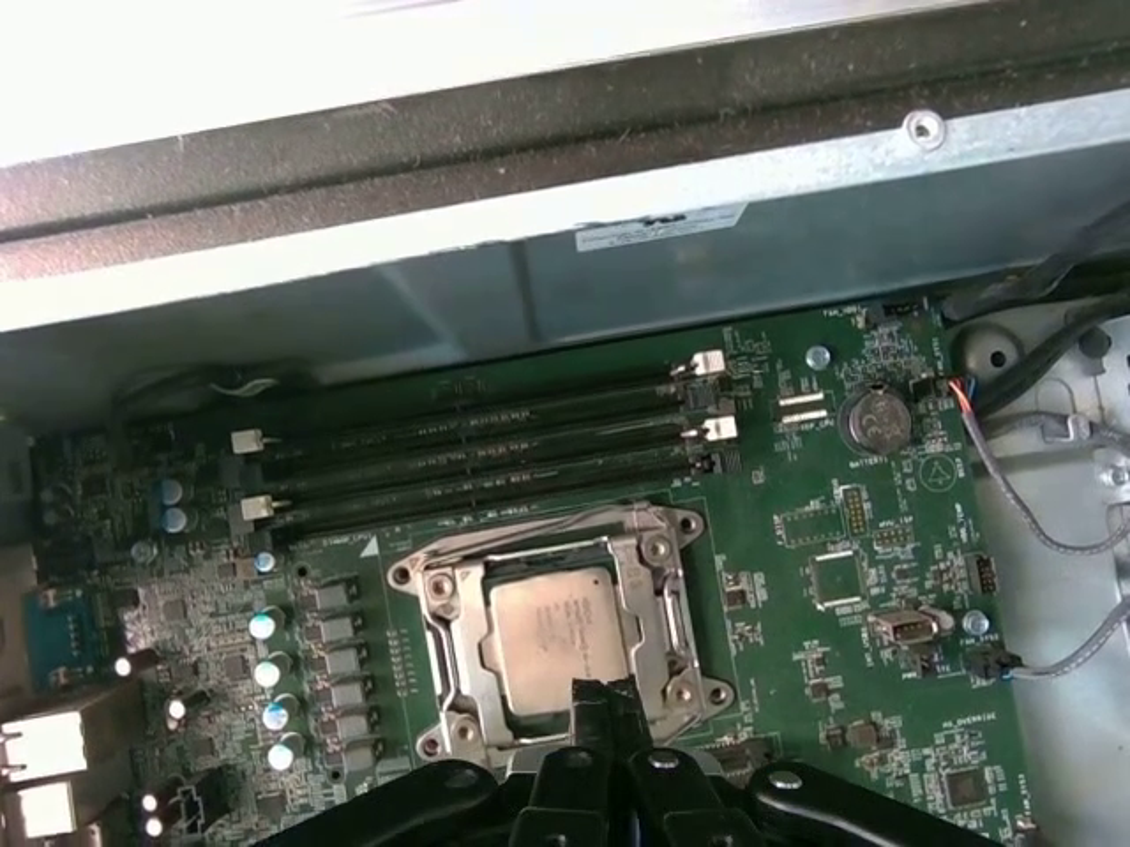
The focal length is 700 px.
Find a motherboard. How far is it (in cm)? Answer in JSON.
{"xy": [350, 586], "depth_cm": 22.4}
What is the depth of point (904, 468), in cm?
23.0
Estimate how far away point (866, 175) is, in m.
0.081
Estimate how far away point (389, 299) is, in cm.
15.0
